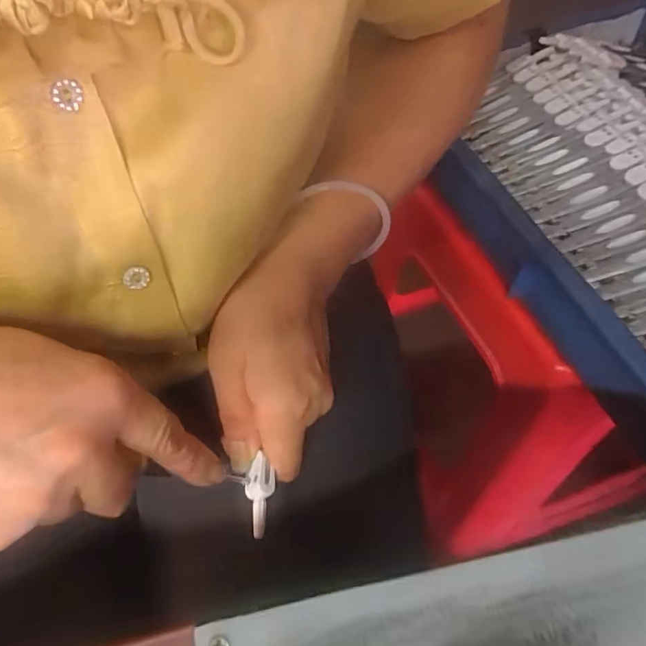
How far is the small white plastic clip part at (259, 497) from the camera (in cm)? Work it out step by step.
Edges: (260, 450), (255, 538)
Actual span ≈ 4.4 cm
Span in the image = √((260 - 255)² + (538 - 450)²) = 88 px
Focal length ≈ 520 px
Depth = focal length × actual span / span in the image = 520 × 4.4 / 88 = 26.0 cm
